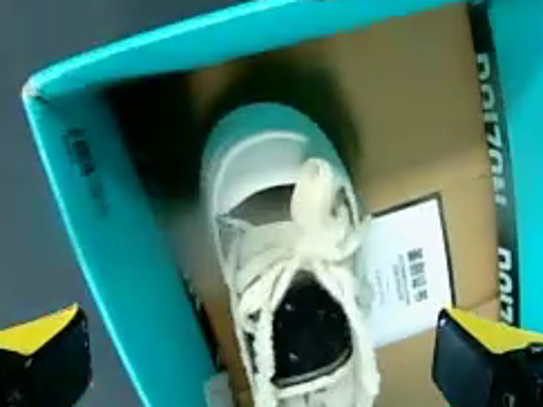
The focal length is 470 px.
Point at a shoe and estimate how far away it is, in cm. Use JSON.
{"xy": [287, 220], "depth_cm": 27.2}
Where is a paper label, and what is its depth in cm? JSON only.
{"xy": [405, 242], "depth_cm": 35.1}
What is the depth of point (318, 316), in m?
0.263
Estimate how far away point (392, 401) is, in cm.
36.7
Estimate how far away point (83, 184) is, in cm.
18.8
